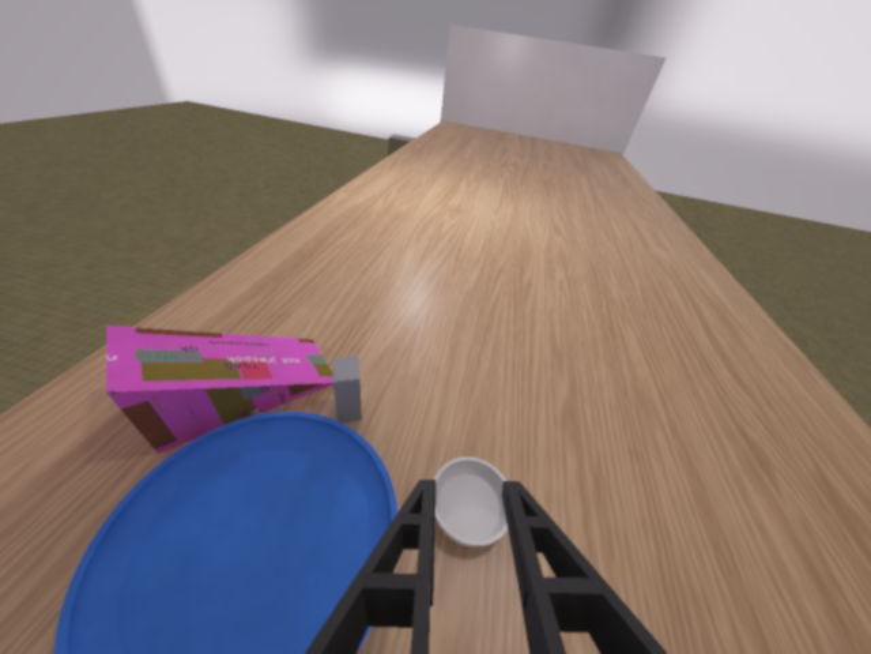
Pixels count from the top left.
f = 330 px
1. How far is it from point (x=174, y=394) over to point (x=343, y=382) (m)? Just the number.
0.115
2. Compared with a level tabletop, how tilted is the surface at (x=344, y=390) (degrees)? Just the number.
90
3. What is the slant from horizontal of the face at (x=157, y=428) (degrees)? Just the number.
90
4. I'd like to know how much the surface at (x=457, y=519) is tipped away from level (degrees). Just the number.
0
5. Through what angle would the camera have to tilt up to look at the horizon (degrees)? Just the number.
40
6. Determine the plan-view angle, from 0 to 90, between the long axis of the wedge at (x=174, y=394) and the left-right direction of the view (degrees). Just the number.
35
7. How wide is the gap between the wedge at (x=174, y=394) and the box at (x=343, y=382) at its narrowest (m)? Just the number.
0.018
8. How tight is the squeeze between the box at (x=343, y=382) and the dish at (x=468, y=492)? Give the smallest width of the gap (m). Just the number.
0.084
